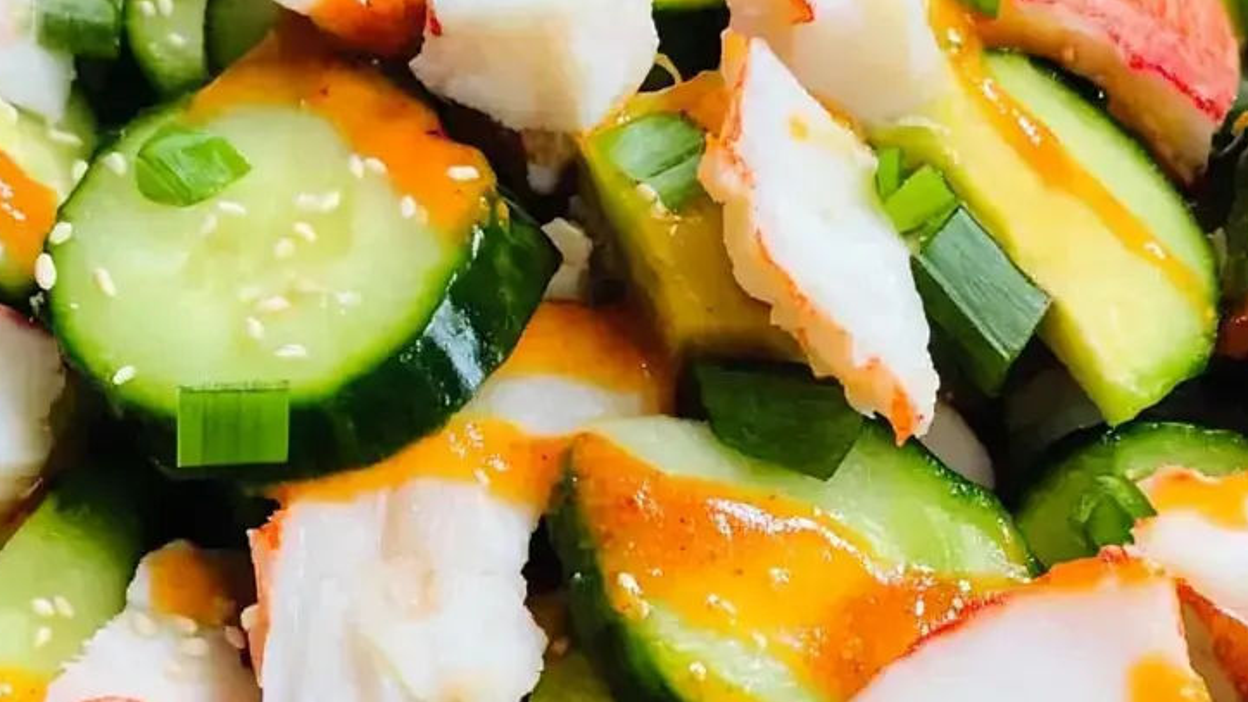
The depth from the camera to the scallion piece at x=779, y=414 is 244 millimeters.
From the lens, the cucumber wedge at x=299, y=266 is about 249 millimeters away.
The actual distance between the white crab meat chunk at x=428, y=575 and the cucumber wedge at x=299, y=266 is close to 28 millimeters.
